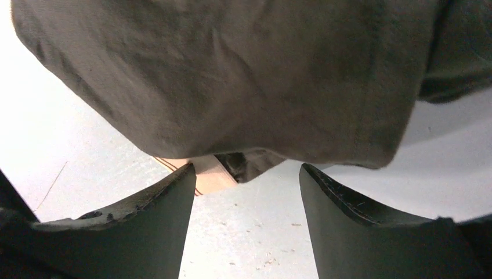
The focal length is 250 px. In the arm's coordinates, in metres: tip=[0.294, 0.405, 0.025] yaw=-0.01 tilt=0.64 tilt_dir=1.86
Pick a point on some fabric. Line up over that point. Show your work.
Fabric: pixel (232, 76)
Where the gripper would land: (249, 166)
Gap right in the image ≈ -0.001 m
Gap up in the image ≈ 0.054 m
Image right, in the arm's axes = (cos(yaw), sin(yaw)) = (cos(-0.01), sin(-0.01)) = (1.000, -0.010)
Image up, in the arm's axes = (-sin(yaw), cos(yaw)) = (0.010, 1.000)
Move = gap right * image right + gap up * image up = -0.001 * (1.000, -0.010) + 0.054 * (0.010, 1.000) = (0.000, 0.054) m
New position = tip + move = (0.294, 0.405) + (0.000, 0.054) = (0.294, 0.459) m
Length of the move = sqrt(0.000^2 + 0.054^2) = 0.054 m
Lined up to begin with (within 0.02 m)? 0.054 >= 0.02, so no
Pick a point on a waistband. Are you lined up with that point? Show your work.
Waistband: pixel (210, 175)
Where the gripper would land: (249, 166)
Gap right in the image ≈ -0.024 m
Gap up in the image ≈ -0.006 m
Image right, in the arm's axes = (cos(yaw), sin(yaw)) = (cos(-0.01), sin(-0.01)) = (1.000, -0.010)
Image up, in the arm's axes = (-sin(yaw), cos(yaw)) = (0.010, 1.000)
Move = gap right * image right + gap up * image up = -0.024 * (1.000, -0.010) + (-0.006) * (0.010, 1.000) = (-0.024, -0.006) m
New position = tip + move = (0.294, 0.405) + (-0.024, -0.006) = (0.270, 0.399) m
Length of the move = sqrt((-0.024)^2 + (-0.006)^2) = 0.025 m
Lined up (within 0.02 m)? 0.025 >= 0.02, so no
